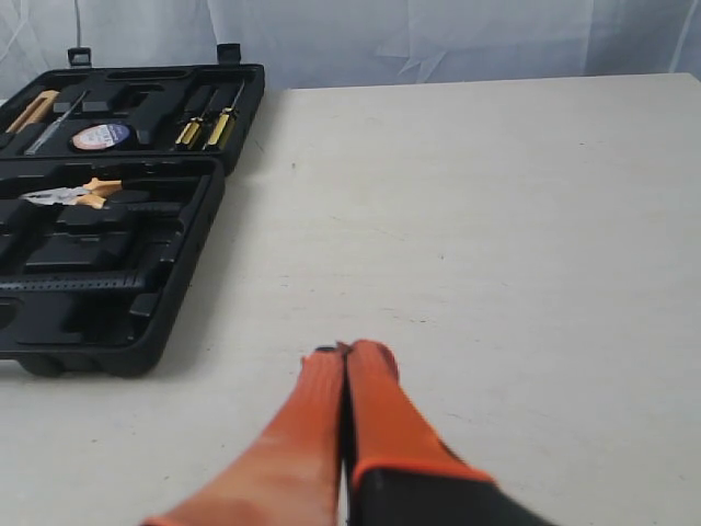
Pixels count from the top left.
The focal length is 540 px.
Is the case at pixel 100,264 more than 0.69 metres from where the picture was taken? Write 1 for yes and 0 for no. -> 0
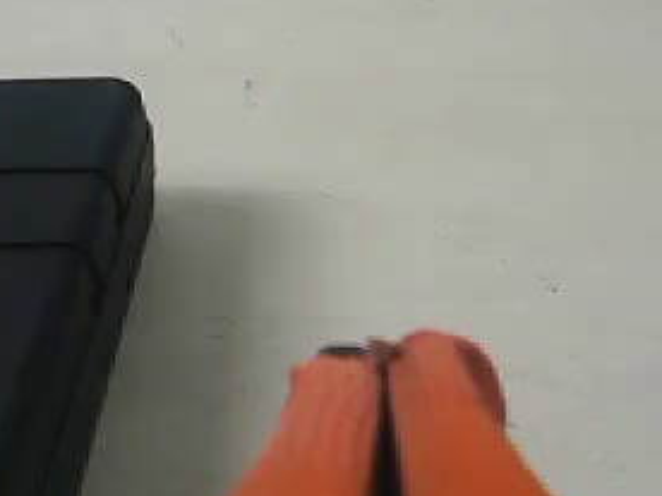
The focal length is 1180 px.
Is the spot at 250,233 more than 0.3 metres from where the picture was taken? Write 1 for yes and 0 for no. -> 1
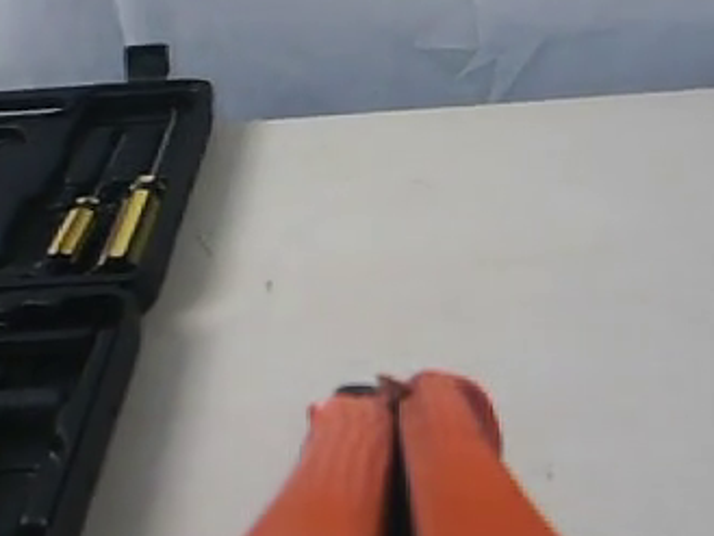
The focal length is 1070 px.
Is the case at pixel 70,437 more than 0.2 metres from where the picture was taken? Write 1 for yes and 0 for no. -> 1
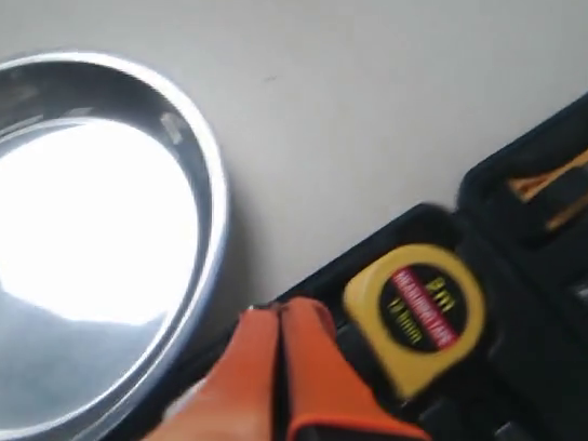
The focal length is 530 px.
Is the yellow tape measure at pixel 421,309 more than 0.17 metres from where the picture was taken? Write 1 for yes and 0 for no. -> 1
